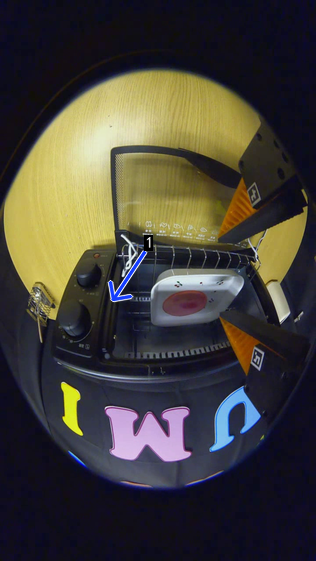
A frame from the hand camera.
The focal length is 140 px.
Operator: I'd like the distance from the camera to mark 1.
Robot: 15.1 cm.
